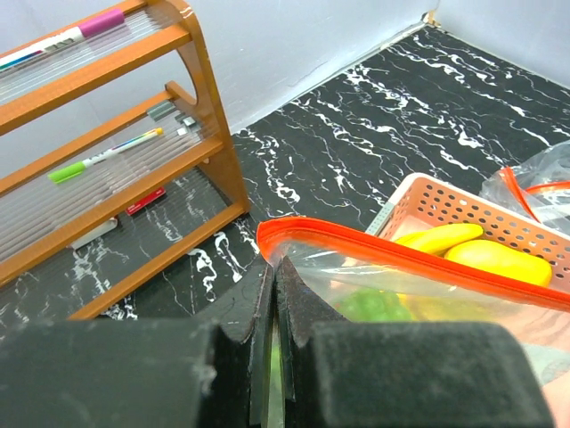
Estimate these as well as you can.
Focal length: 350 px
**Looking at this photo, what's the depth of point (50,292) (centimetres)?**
50.1 cm

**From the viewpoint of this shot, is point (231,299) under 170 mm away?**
yes

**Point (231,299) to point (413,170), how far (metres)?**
0.528 m

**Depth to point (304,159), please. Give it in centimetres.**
59.8 cm

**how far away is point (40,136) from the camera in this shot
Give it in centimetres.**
47.6 cm

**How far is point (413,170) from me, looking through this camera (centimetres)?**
55.9 cm

